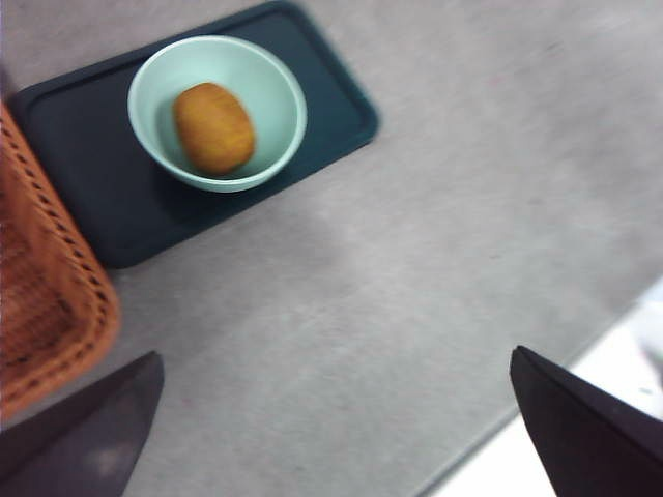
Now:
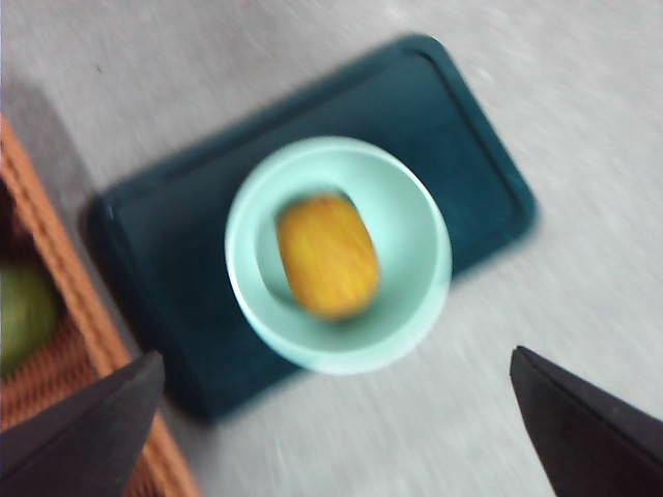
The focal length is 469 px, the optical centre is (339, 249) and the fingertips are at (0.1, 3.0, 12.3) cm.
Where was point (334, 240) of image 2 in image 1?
[219, 107]
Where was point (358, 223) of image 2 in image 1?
[239, 102]
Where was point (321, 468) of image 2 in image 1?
[214, 300]
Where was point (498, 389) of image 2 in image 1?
[356, 242]
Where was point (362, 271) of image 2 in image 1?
[241, 132]
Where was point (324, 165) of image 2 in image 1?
[212, 62]
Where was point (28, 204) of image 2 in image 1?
out of view
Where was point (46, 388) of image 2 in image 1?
out of view
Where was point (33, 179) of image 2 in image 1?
out of view
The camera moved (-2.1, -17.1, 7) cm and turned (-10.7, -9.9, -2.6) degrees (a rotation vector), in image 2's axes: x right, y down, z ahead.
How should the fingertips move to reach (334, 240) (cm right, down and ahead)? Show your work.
Match in image 1: (219, 107)
Lens distortion: small
With the camera's turn undone = (219, 107) rotated by (10.7, 9.9, 2.6) degrees = (306, 6)
Disparity in y = 6 - 240 = -234 px
Pixels from centre = 6 - 249 = -243 px
Depth = (focal length * move down - pixels from centre * move ahead) / disparity = (469 * (-17.1) - (-243) * 7) / (-234) = (-8019.9 - (-1701)) / (-234) = -6318.9 / (-234) = 27.0 cm
Right of the camera = (x - centre x) * depth / focal length = (334 - 339) * 27.0 / 469 = -0.3 cm
Down from the camera = (y - centre y) * depth / focal length = (240 - 249) * 27.0 / 469 = -0.5 cm
From the fingertips = (right, down, depth) - fingertips = (-0.3, -0.5, 27.0) - (0.1, 3.0, 12.3) = (-0.4, -3.5, 14.7) cm
If I closed now, would that point be between the fingertips? no
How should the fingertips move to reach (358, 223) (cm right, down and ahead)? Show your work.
Match in image 1: (239, 102)
Lens distortion: small
With the camera's turn undone = (239, 102) rotated by (10.7, 9.9, 2.6) degrees = (326, 0)
Disparity in y = 0 - 223 = -223 px
Pixels from centre = 0 - 249 = -249 px
Depth = (focal length * move down - pixels from centre * move ahead) / disparity = (469 * (-17.1) - (-249) * 7) / (-223) = (-8019.9 - (-1743)) / (-223) = -6276.9 / (-223) = 28.1 cm
Right of the camera = (x - centre x) * depth / focal length = (358 - 339) * 28.1 / 469 = 1.1 cm
Down from the camera = (y - centre y) * depth / focal length = (223 - 249) * 28.1 / 469 = -1.6 cm
From the fingertips = (right, down, depth) - fingertips = (1.1, -1.6, 28.1) - (0.1, 3.0, 12.3) = (1.0, -4.6, 15.8) cm
If I closed now, would that point be between the fingertips? no
